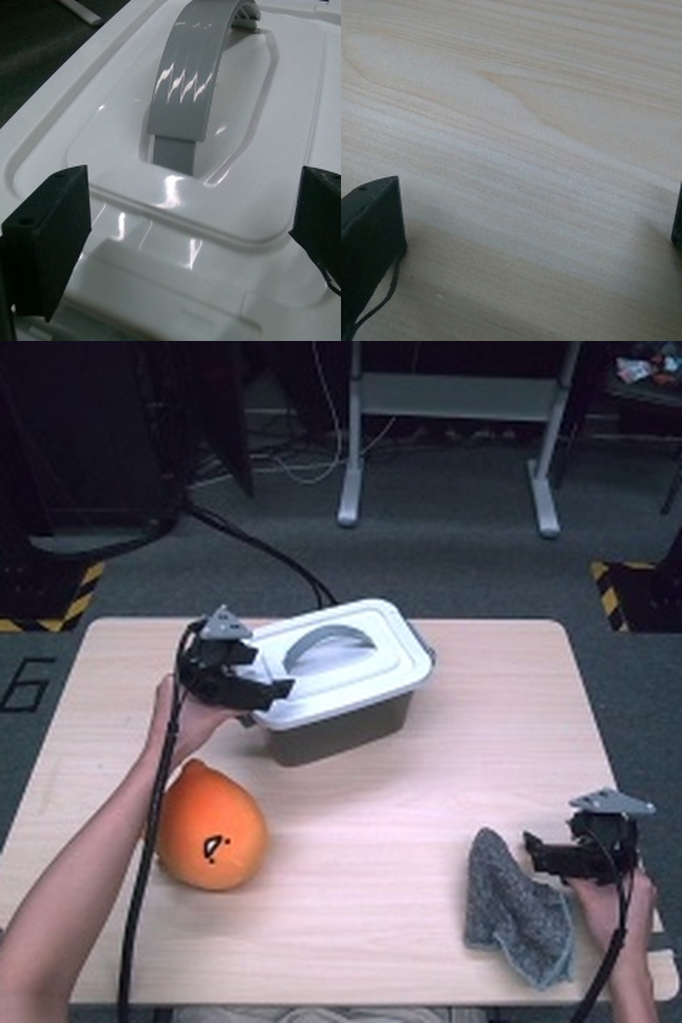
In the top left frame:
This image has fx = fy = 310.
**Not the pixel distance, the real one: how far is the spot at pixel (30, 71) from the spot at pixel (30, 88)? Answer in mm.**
126 mm.

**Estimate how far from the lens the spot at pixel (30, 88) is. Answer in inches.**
53.6 in.

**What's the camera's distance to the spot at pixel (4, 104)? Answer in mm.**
1296 mm.

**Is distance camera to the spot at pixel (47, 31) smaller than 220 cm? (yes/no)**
Yes.

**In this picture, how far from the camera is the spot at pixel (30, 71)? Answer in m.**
1.432 m.

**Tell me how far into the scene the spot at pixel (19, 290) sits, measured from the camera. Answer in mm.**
67 mm.

